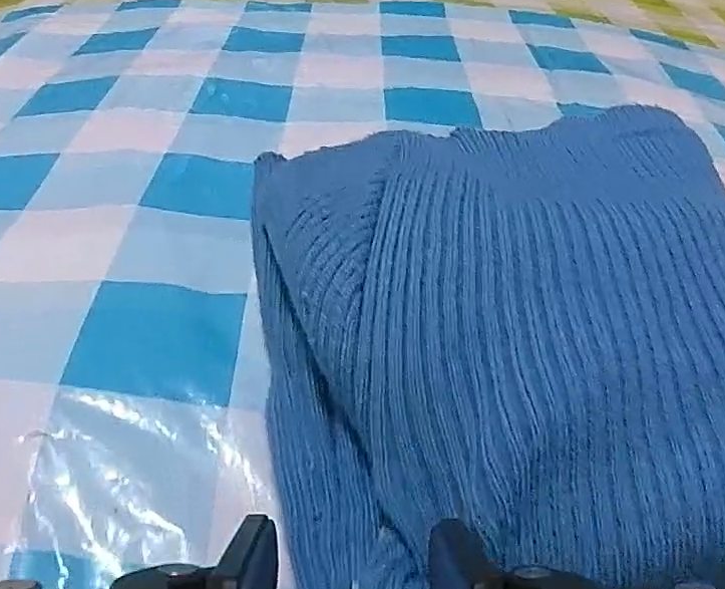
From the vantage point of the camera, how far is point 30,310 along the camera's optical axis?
257 millimetres

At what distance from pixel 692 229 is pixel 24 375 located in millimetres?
227

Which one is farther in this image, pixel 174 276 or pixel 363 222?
pixel 174 276

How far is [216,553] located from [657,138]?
0.251 metres

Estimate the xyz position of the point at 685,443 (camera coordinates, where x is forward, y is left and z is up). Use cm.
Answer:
(17.1, -8.0, -3.5)

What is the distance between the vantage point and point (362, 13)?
0.588 m

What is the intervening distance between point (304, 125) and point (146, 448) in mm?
240

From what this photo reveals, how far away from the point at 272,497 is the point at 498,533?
0.077 m

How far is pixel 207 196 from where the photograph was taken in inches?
13.08

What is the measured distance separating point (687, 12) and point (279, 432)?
0.715 metres

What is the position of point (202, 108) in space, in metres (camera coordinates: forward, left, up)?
(0.414, 0.091, 0.107)

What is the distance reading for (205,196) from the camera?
332 mm

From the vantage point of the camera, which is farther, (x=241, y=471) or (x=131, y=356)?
(x=131, y=356)

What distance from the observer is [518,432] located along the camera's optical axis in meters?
0.167

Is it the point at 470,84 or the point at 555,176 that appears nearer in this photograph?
the point at 555,176

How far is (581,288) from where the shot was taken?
0.205 m

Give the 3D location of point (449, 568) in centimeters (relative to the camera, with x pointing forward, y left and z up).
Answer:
(11.6, -1.4, -4.4)

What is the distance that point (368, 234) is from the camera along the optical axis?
0.229 m

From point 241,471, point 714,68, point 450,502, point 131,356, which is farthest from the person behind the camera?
point 714,68

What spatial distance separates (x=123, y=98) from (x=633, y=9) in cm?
51.9

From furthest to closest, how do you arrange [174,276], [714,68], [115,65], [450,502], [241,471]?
[714,68]
[115,65]
[174,276]
[241,471]
[450,502]

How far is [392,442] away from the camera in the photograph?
174mm

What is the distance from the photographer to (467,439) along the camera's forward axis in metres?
0.167
